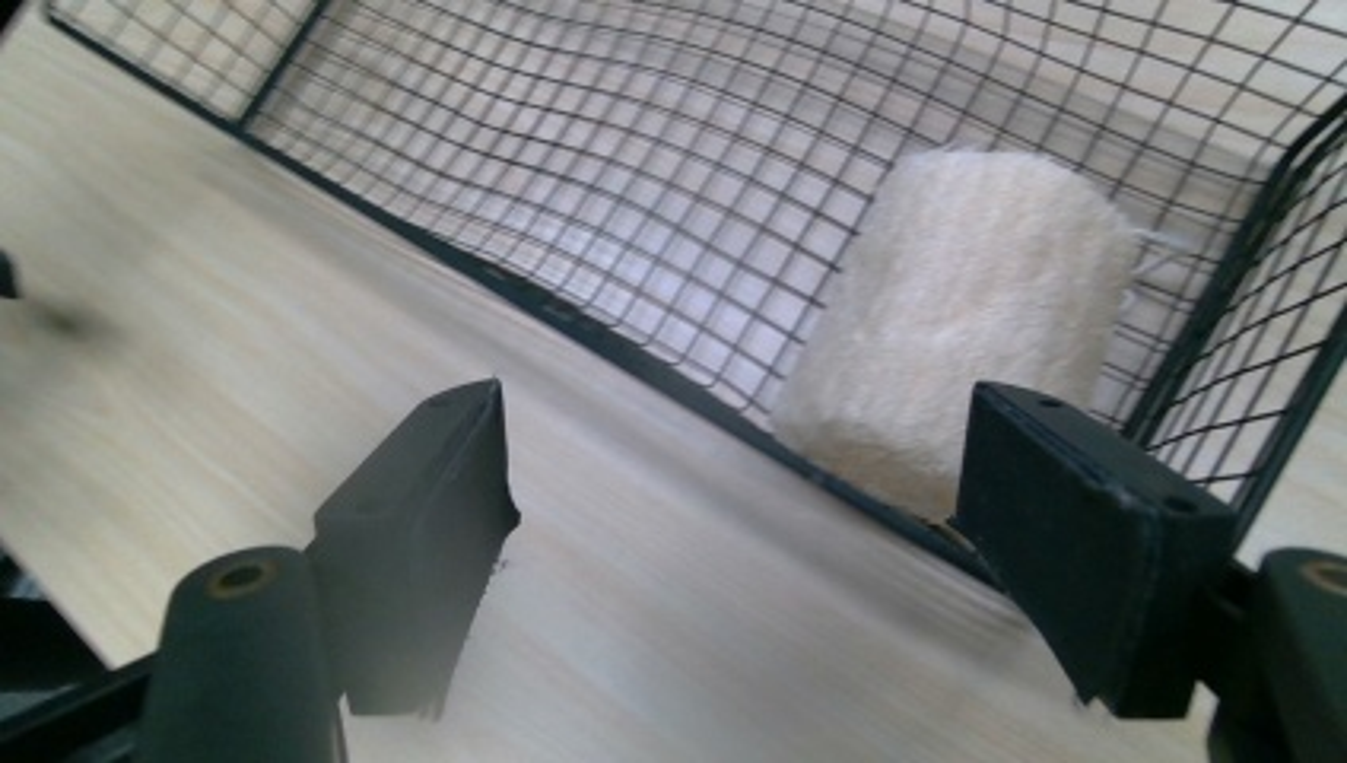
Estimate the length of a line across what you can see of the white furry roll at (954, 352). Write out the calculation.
Actual size ≈ 8.2 cm
Edge pixels: (886, 501), (1044, 161)
Size in pixels = √((1044 − 886)² + (501 − 161)²) = 375 px
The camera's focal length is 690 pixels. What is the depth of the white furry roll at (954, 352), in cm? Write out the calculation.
Distance = focal length × actual size / size in pixels = 690 × 8.2 / 375 = 15.1 cm
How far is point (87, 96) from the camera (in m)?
0.35
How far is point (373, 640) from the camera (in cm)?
6.9
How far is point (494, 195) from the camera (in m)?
0.26
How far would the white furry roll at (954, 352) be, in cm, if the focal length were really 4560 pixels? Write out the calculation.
Distance = focal length × actual size / size in pixels = 4560 × 8.2 / 375 = 99.7 cm
